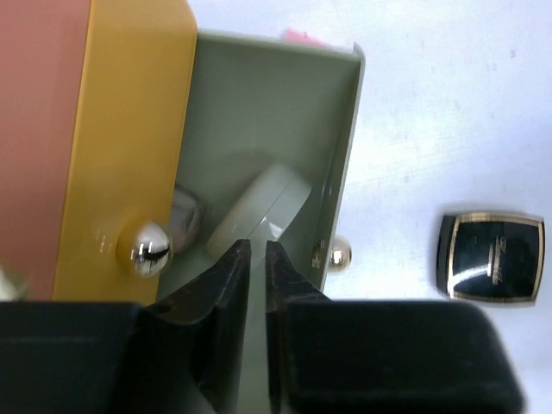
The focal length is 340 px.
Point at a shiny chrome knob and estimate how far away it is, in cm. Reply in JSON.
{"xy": [144, 246], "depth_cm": 13.6}
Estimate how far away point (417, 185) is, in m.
0.26
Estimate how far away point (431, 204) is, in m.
0.26
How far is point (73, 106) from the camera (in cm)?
10.0
